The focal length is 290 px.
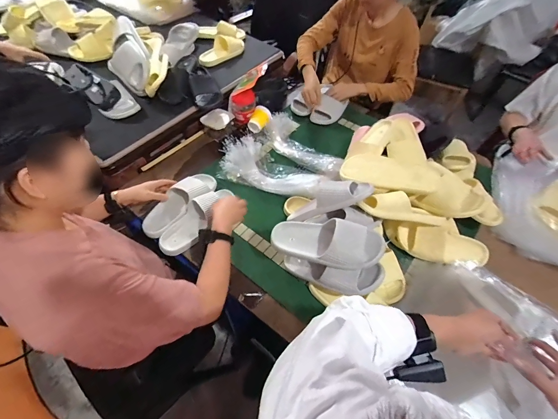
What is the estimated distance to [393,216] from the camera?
0.741 metres

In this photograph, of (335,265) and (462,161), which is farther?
(462,161)

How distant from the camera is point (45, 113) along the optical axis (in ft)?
1.393

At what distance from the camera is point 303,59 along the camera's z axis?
45.13 inches

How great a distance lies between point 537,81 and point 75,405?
2.003m

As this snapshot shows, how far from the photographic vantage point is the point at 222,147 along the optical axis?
1016 millimetres

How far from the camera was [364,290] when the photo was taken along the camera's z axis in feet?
2.228

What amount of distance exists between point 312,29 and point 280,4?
59.0 cm

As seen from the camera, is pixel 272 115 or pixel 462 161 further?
pixel 272 115

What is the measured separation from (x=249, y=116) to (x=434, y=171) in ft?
2.099

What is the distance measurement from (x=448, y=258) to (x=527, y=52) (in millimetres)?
1491

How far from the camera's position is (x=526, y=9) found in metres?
1.340

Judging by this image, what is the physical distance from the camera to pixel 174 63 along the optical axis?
1132 millimetres

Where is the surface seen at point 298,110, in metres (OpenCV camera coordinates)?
(0.078, -0.392, 1.160)

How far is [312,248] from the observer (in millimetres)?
704

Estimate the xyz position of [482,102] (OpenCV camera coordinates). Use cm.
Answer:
(128.3, -67.2, 183.7)

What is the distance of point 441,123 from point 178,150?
206.2 centimetres

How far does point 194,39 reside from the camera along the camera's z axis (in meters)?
1.207

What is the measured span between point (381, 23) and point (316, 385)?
1.263 metres

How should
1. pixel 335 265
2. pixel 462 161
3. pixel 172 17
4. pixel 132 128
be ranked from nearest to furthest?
pixel 335 265
pixel 462 161
pixel 132 128
pixel 172 17

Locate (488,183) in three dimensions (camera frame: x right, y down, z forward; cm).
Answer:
(69.7, -8.6, 97.2)

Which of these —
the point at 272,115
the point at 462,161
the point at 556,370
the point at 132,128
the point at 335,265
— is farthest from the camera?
the point at 272,115
